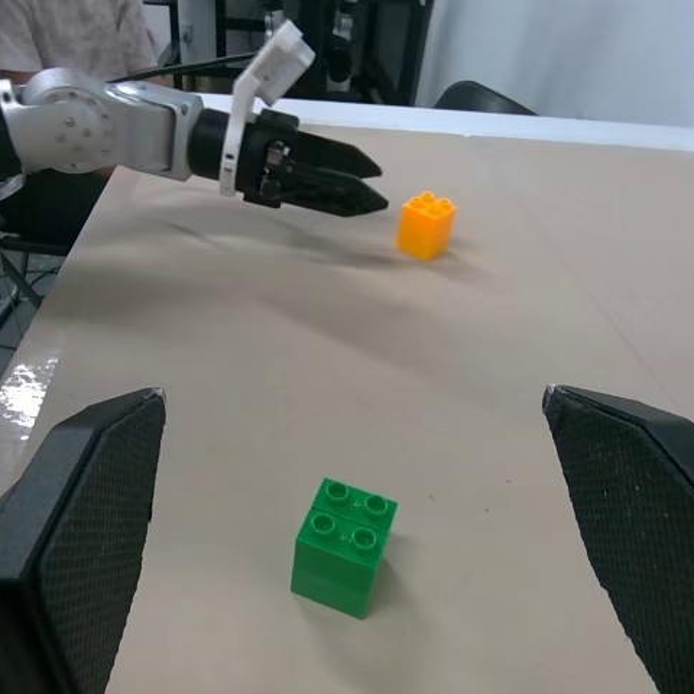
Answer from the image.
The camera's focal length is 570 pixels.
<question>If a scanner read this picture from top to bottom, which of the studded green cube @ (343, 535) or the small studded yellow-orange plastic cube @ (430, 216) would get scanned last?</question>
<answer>the studded green cube</answer>
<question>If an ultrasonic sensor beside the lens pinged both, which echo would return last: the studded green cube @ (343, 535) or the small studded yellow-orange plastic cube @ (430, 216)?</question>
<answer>the small studded yellow-orange plastic cube</answer>
